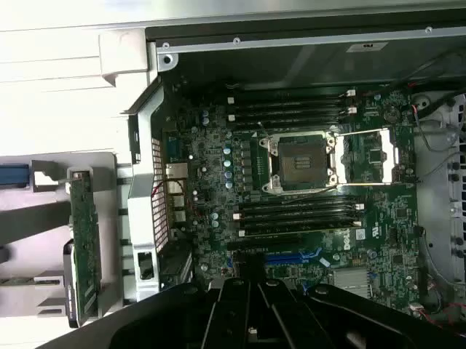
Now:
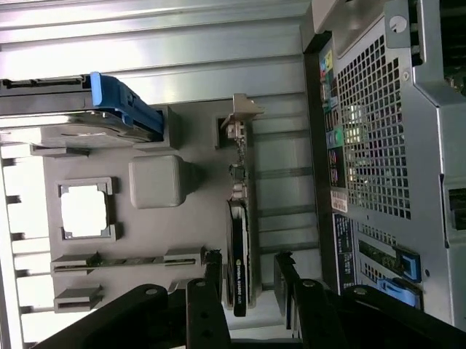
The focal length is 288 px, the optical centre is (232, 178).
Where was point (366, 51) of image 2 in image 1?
hidden
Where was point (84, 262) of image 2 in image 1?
out of view
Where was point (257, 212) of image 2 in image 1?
[119, 241]
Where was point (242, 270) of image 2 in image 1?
[72, 293]
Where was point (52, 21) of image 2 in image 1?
out of view
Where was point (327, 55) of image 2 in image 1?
hidden
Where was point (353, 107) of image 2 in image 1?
hidden
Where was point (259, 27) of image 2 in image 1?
hidden
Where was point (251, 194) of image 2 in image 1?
[112, 227]
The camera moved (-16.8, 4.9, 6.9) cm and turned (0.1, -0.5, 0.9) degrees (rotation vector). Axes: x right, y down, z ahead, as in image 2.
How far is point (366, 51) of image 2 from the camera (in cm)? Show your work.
Match in image 1: hidden, so can't triangulate
Depth by eye: about 19.4 cm
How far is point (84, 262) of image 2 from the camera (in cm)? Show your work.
Match in image 1: out of view, so can't triangulate
Depth by eye: about 27.4 cm
